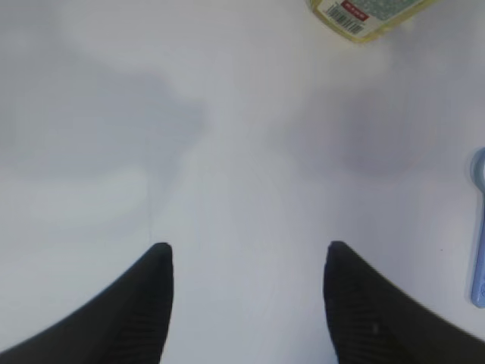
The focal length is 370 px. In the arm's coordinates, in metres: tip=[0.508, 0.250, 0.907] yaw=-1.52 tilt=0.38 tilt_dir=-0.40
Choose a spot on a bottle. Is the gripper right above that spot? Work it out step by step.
Bottle: pixel (361, 20)
Spot straight below the gripper: (212, 209)
Offset right in the image ≈ 0.091 m
Offset up in the image ≈ 0.124 m
Image right, in the arm's axes = (cos(yaw), sin(yaw)) = (cos(-1.52), sin(-1.52)) = (0.051, -0.999)
Image up, in the arm's axes = (-sin(yaw), cos(yaw)) = (0.999, 0.051)
Move = offset right × image right + offset up × image up = 0.091 × (0.051, -0.999) + 0.124 × (0.999, 0.051) = (0.129, -0.085) m
New position = tip + move = (0.508, 0.250) + (0.129, -0.085) = (0.637, 0.165) m
Distance to move = √(0.129² + (-0.085)²) = 0.154 m
Lined up (within 0.02 m)? 0.154 ≥ 0.02, so no
